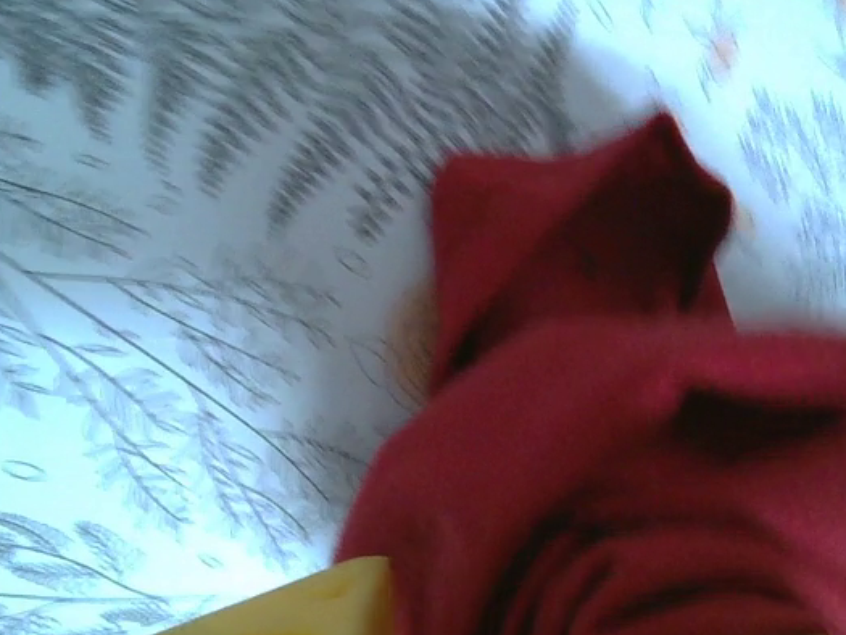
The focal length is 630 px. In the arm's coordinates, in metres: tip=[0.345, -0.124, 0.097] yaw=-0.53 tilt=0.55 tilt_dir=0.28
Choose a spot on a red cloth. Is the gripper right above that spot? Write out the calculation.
Red cloth: at (626, 474)
Going straight down, the gripper lands at: (470, 583)
Offset right in the picture ≈ 0.013 m
Offset up in the picture ≈ 0.019 m
Picture right, in the arm's axes = (cos(yaw), sin(yaw)) = (cos(-0.53), sin(-0.53)) = (0.863, -0.506)
Picture up, in the arm's axes = (-sin(yaw), cos(yaw)) = (0.506, 0.863)
Move = offset right × picture right + offset up × picture up = 0.013 × (0.863, -0.506) + 0.019 × (0.506, 0.863) = (0.021, 0.010) m
Goal = tip + move = (0.345, -0.124) + (0.021, 0.010) = (0.366, -0.114) m
Length of the move = √(0.021² + 0.010²) = 0.023 m
Lined up (within 0.02 m)? 0.023 ≥ 0.02, so no
